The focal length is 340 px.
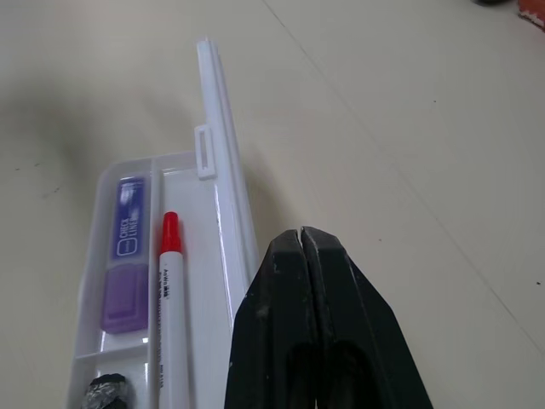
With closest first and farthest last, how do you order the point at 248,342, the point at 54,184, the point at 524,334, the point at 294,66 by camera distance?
the point at 248,342 → the point at 524,334 → the point at 54,184 → the point at 294,66

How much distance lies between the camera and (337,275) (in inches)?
2.75

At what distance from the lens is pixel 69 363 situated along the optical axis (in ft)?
0.589

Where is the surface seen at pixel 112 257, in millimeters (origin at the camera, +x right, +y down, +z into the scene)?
(-98, 32, 207)

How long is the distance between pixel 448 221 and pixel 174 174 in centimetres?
20.3

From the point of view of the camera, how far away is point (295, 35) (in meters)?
0.393

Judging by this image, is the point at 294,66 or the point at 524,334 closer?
the point at 524,334

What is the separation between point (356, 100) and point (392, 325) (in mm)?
289

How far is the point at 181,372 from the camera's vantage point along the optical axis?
17.0 centimetres

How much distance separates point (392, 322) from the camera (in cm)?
6.3

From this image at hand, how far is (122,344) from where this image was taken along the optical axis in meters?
0.180

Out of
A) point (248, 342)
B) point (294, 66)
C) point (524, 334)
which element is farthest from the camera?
point (294, 66)

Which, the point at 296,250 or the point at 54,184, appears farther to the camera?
the point at 54,184

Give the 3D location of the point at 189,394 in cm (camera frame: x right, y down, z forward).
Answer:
(-4.0, 9.3, 16.5)

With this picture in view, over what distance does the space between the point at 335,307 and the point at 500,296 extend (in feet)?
0.650

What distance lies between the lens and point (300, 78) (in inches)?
13.28

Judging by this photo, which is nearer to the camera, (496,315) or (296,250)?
(296,250)

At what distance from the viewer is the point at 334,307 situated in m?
0.063

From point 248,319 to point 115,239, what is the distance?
175 millimetres

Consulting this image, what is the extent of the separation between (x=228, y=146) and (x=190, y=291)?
0.096m

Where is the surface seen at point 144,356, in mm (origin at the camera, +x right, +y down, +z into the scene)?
(-67, 80, 176)

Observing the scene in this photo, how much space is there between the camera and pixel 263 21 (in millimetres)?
414

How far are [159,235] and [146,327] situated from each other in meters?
0.059
